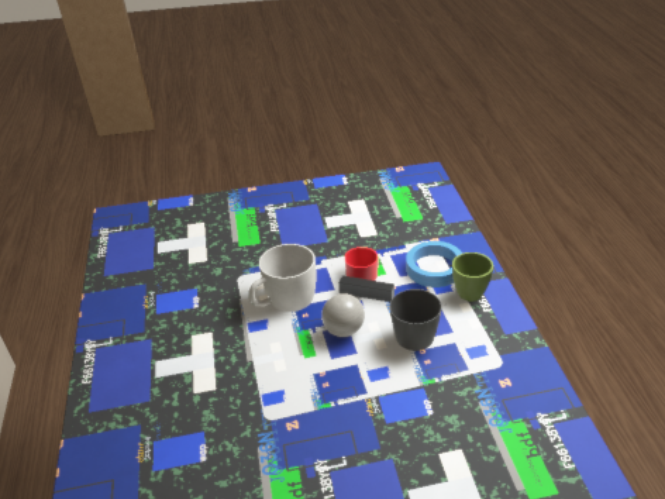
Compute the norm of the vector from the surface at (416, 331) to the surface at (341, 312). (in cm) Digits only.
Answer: 11.7
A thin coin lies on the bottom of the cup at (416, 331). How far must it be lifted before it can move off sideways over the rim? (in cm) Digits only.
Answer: 6.4
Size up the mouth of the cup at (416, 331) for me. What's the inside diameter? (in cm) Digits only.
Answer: 7.6
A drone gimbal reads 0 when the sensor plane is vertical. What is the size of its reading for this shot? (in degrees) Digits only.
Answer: 37
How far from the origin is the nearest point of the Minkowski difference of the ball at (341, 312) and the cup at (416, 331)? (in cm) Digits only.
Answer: 4.2
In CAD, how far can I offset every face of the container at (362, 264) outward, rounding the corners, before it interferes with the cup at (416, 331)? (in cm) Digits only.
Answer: 11.1
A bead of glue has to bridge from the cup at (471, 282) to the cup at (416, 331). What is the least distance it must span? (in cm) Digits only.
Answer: 6.8
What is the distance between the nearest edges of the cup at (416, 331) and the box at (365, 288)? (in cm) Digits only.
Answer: 5.4
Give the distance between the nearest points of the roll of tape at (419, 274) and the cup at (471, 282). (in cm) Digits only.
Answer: 0.9
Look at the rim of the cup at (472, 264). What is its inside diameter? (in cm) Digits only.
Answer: 6.0
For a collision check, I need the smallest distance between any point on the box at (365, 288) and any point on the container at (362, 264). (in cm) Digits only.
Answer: 0.9
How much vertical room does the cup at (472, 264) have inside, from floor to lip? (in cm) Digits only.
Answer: 5.6
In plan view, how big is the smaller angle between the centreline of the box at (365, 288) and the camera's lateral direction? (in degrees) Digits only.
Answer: 18
